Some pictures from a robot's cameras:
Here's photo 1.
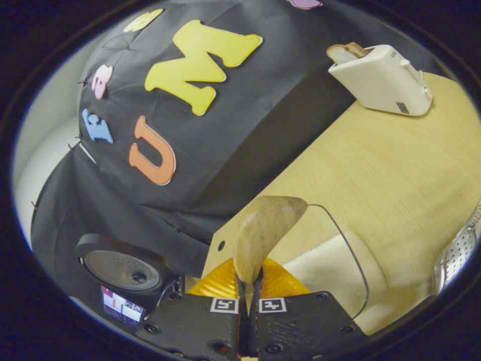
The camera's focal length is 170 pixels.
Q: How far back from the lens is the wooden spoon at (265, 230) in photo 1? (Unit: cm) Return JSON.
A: {"value_cm": 8.8}
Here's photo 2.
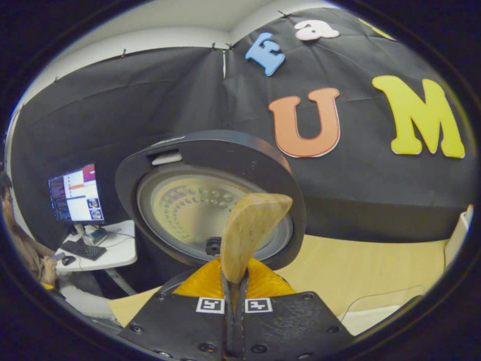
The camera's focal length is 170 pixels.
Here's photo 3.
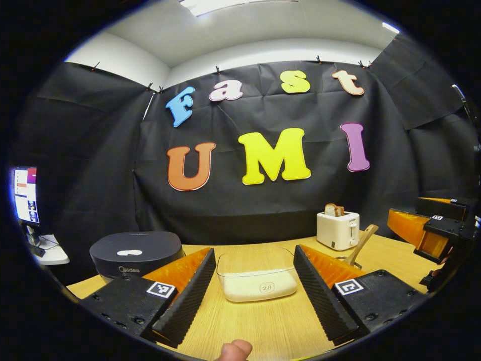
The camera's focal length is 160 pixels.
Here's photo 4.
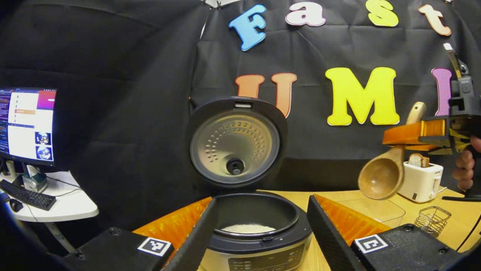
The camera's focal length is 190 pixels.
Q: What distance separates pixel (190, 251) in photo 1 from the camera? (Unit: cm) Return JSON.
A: {"value_cm": 102.0}
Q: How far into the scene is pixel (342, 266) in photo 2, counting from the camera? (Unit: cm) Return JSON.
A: {"value_cm": 34.8}
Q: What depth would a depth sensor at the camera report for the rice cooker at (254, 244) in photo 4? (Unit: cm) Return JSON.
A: {"value_cm": 21.6}
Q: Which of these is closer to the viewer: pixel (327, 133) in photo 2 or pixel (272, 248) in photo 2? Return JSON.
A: {"value": "pixel (272, 248) in photo 2"}
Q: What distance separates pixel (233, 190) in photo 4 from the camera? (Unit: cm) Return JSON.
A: {"value_cm": 41.8}
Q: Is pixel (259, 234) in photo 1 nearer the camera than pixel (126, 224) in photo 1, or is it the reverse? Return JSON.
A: {"value": "pixel (259, 234) in photo 1"}
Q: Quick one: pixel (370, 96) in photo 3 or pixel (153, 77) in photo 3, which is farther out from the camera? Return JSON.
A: {"value": "pixel (153, 77) in photo 3"}
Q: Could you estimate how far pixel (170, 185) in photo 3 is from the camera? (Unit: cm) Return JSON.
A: {"value_cm": 81.9}
